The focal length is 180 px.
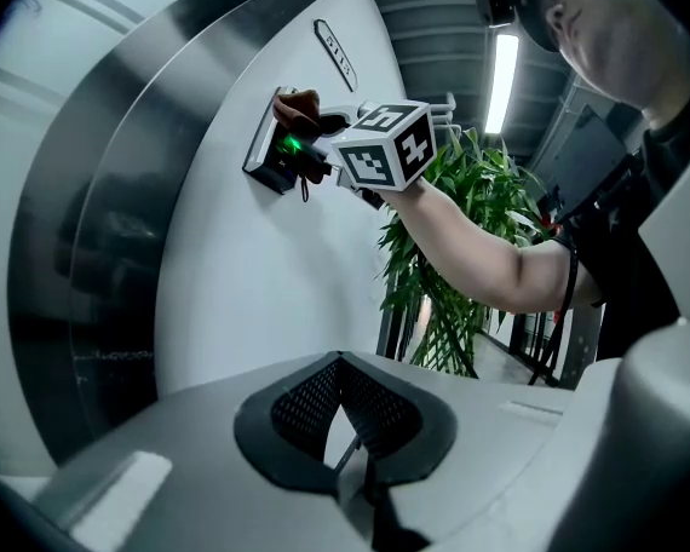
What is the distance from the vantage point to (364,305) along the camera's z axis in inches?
28.62

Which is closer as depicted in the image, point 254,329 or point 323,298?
point 254,329

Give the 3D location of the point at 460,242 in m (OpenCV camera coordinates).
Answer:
(0.159, -0.044, 0.225)

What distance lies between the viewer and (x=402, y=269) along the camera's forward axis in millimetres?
596

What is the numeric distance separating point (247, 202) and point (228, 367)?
25.3 cm

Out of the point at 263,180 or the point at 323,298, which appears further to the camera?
the point at 323,298

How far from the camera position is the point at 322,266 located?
43.5cm

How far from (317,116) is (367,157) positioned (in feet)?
0.432

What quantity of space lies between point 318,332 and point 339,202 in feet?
1.133

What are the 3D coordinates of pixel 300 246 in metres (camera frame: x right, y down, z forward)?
(-0.089, -0.060, 0.359)

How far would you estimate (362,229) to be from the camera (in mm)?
625

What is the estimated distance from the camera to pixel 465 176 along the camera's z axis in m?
0.458

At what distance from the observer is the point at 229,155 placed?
0.197m

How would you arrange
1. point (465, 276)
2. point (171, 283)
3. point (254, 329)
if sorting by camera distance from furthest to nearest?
point (254, 329) → point (465, 276) → point (171, 283)

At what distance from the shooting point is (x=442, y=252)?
0.237 m

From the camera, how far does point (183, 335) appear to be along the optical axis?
17.8cm

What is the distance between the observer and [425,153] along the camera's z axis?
152 mm

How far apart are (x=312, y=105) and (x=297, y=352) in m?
0.444

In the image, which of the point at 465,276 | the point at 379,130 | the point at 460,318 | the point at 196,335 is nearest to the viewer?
the point at 379,130

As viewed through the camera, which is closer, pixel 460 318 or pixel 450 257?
pixel 450 257

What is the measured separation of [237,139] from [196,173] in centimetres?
8.5

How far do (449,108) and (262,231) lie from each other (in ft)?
7.496

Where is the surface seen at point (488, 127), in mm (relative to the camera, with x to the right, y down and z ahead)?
(1722, -1727, 1442)
